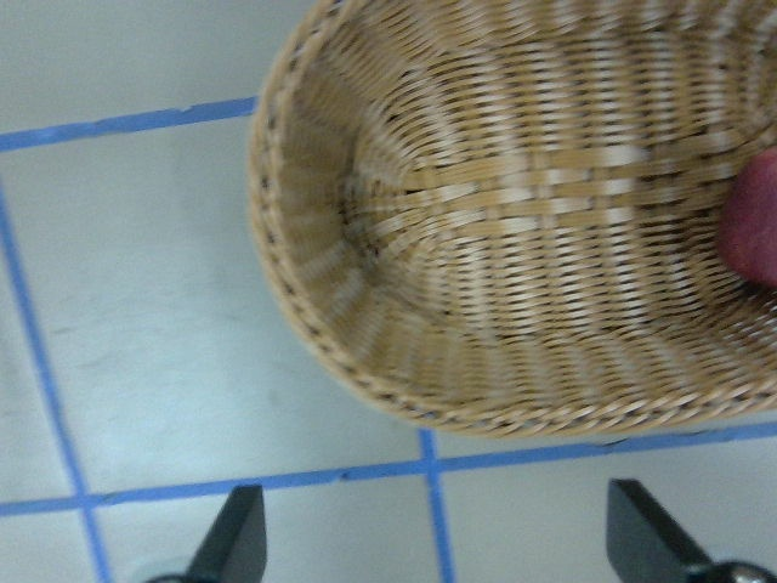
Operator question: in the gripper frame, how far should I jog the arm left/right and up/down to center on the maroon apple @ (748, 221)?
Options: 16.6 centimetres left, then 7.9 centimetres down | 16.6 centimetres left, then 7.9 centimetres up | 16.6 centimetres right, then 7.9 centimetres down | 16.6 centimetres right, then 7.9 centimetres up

16.6 centimetres right, then 7.9 centimetres up

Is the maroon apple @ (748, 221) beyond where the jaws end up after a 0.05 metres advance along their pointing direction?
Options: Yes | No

Yes

